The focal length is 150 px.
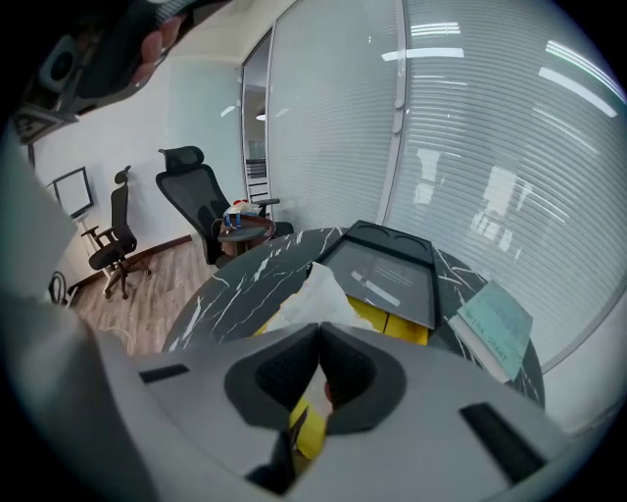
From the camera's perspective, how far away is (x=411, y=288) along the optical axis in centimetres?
20.7

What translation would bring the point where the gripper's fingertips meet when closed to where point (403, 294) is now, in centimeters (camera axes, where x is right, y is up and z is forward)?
(13.6, -1.5, 9.2)

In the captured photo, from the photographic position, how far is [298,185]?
0.921 meters

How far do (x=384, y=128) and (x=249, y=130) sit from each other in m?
2.050

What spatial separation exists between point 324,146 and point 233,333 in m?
0.829

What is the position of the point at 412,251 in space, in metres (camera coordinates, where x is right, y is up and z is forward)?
(0.196, -0.004, 0.272)

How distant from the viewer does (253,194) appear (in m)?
2.079

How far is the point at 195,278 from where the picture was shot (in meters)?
1.091

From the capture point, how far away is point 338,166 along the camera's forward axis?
2.160 ft

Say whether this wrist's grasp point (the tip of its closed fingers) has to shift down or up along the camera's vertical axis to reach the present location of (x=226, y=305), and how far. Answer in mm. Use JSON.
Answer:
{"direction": "down", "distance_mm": 46}

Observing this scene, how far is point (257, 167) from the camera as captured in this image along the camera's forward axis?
1.925 metres

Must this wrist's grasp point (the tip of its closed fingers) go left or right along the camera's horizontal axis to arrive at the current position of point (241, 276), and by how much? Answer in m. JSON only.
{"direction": "left", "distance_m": 0.152}

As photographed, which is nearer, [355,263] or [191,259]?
[355,263]

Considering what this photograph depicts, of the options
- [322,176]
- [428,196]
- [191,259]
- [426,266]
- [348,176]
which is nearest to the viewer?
[426,266]

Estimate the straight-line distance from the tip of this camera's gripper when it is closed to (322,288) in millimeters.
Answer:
29

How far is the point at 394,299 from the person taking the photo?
0.191 metres

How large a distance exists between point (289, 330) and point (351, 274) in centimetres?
16.2

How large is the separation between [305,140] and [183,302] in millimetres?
1424

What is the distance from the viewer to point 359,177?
610mm

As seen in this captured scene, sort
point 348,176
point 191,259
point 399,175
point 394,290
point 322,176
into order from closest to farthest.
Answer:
1. point 394,290
2. point 399,175
3. point 348,176
4. point 322,176
5. point 191,259

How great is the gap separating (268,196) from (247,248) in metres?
0.757

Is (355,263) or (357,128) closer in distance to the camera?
(355,263)

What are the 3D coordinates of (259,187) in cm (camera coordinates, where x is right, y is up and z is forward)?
(-88.1, 93.9, 206.1)

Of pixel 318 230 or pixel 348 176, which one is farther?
pixel 348 176

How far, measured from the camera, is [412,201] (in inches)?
18.65

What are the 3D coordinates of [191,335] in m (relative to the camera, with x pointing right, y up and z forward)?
(-0.196, -0.135, 0.169)

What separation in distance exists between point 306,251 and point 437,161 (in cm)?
51.1
